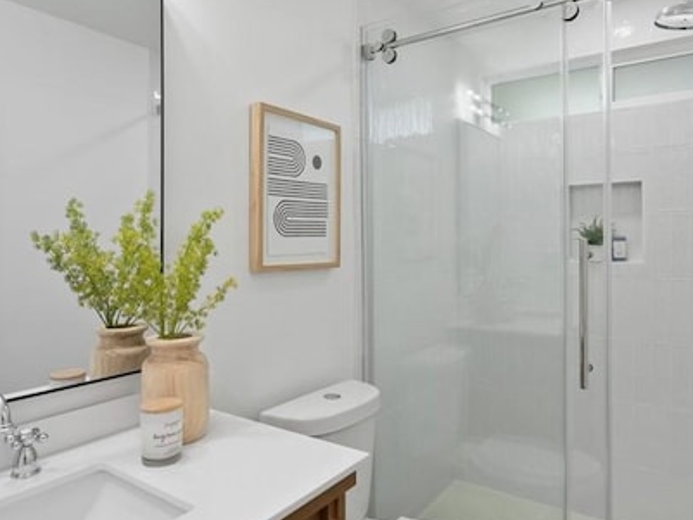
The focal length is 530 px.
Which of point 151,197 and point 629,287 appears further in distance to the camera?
point 629,287

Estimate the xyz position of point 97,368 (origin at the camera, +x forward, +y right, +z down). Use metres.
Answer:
(1.27, -0.59, 0.26)

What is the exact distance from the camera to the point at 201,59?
5.01ft

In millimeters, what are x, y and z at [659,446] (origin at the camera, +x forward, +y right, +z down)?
(2476, 1452, 862)

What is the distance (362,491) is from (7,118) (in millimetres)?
1507

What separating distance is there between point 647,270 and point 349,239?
1.44 m

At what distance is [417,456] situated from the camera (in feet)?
7.06

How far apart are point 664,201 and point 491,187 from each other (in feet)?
3.58

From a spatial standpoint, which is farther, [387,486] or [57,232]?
[387,486]

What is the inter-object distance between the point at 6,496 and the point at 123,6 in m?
1.12

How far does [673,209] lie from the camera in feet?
7.86

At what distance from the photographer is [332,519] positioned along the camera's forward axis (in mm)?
1108

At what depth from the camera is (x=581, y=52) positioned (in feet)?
5.52

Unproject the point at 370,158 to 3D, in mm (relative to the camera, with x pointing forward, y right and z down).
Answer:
(2171, 101, -424)

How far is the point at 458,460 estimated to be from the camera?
6.67 ft

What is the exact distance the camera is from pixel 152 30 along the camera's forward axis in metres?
1.37

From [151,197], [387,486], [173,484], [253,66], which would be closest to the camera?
[173,484]

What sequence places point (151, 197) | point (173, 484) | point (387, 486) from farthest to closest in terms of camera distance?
point (387, 486) > point (151, 197) > point (173, 484)

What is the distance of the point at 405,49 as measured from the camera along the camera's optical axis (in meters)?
2.08

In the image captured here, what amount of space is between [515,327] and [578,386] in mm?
271

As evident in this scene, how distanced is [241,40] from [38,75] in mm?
664

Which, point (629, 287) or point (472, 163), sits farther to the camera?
point (629, 287)

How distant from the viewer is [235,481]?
1041 millimetres
